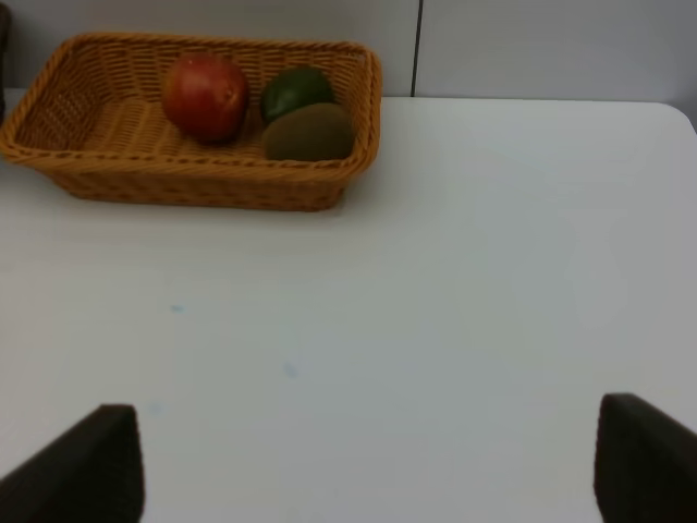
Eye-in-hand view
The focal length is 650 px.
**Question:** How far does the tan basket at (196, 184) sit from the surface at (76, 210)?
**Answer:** 119 millimetres

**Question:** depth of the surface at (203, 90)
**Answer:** 557 millimetres

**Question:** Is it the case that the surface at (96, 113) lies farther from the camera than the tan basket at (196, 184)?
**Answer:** Yes

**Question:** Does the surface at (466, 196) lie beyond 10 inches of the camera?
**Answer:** Yes

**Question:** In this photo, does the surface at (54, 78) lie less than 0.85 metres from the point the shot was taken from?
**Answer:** Yes

